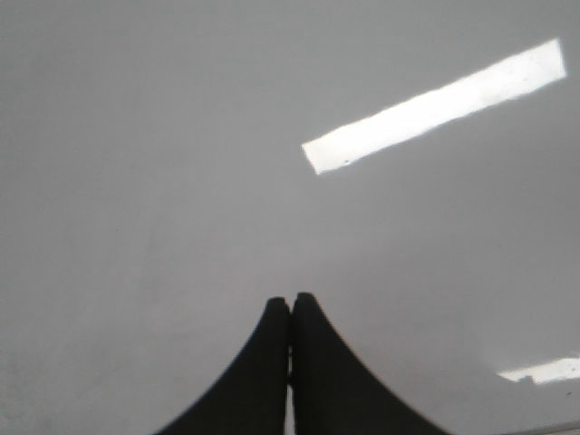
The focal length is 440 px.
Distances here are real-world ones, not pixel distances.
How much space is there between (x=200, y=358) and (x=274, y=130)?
0.149m

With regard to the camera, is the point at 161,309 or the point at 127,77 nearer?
the point at 161,309

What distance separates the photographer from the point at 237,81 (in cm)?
30.7

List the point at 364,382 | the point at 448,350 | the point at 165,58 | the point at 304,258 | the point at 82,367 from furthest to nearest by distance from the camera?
1. the point at 165,58
2. the point at 82,367
3. the point at 304,258
4. the point at 448,350
5. the point at 364,382

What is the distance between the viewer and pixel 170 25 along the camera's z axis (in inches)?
13.25

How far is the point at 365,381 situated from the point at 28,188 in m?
0.348

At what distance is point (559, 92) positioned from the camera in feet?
0.793

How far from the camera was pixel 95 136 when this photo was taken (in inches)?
13.19

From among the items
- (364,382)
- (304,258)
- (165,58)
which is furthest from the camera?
(165,58)

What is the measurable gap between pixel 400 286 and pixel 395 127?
0.307 ft

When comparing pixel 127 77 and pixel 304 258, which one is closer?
pixel 304 258

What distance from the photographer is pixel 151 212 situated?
30.4cm

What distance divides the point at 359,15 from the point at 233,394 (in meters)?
0.274

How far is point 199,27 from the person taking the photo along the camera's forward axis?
328mm

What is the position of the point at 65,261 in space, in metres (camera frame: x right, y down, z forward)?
(-0.162, 0.038, 0.317)

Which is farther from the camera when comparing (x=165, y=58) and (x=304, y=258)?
(x=165, y=58)

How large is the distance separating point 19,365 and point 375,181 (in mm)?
273

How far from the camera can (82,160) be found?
334mm

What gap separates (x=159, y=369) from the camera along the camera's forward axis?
0.276 metres

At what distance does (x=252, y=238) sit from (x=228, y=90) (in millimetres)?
107

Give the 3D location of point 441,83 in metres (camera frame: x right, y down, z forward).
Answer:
(0.087, -0.073, 0.263)

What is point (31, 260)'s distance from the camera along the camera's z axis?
0.328 m

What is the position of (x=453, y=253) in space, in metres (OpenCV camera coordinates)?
(0.086, 0.024, 0.238)
